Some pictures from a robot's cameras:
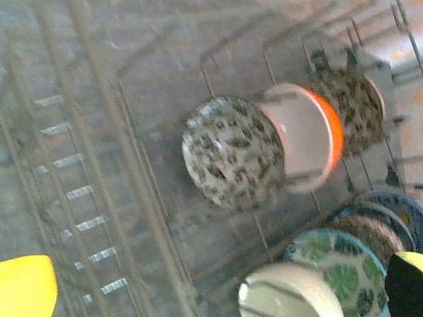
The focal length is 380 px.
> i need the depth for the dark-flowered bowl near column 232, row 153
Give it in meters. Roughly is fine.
0.41 m.
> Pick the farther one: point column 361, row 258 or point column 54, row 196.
Point column 361, row 258.
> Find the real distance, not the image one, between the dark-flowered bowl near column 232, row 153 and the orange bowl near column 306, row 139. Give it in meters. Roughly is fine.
0.08 m.
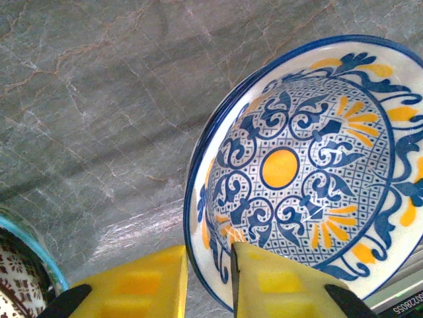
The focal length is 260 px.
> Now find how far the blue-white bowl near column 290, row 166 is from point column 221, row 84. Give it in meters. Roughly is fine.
0.06 m.
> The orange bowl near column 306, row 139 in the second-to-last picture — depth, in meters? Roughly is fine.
0.40 m.
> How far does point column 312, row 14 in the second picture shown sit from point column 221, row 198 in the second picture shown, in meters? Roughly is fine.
0.12 m.
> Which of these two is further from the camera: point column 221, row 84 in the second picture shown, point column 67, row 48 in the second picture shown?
Point column 221, row 84 in the second picture shown.
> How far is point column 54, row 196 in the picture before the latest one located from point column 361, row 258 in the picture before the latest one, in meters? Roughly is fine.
0.35 m.
